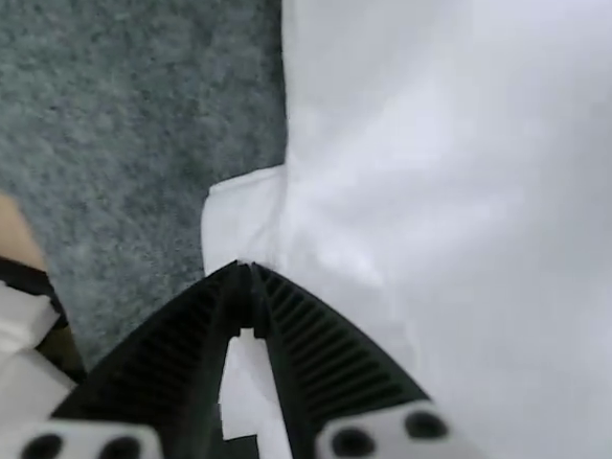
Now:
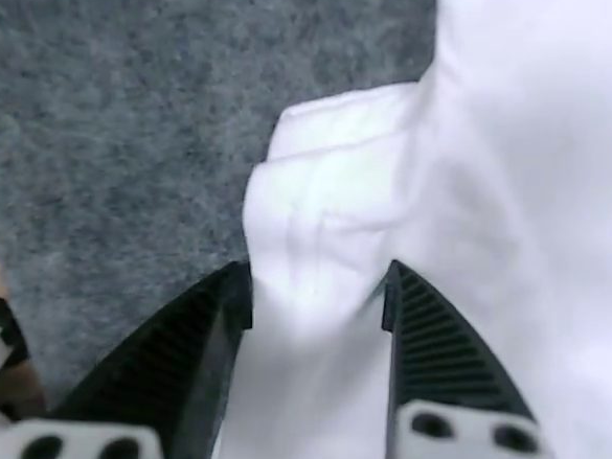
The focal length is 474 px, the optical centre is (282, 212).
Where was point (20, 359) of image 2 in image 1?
[64, 324]
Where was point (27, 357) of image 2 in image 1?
[67, 323]
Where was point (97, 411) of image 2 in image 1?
on the gripper
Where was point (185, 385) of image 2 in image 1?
on the gripper
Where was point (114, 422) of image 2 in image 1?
on the gripper
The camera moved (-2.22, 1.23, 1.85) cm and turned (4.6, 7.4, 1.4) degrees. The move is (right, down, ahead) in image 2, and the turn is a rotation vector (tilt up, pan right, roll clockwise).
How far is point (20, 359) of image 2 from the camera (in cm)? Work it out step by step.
Match in image 1: (64, 324)
Lens distortion: small
Corrected for the turn = (64, 324) rotated by (-4.6, -7.4, -1.4) degrees = (-18, 382)
Parallax in x = -18 − 20 = -38 px
Pixels from centre = -18 − 282 = -300 px
Depth = (focal length × move right − pixels from centre × move ahead) ÷ parallax = (474 × (-2.22) − (-300) × 1.85) ÷ (-38) = (-1052.28 − (-555)) ÷ (-38) = -497.28 ÷ (-38) = 13.1 cm
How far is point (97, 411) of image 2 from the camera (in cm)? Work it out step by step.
Match in image 1: it moves with the camera, so can't triangulate
Estimated depth ≈ 8.2 cm
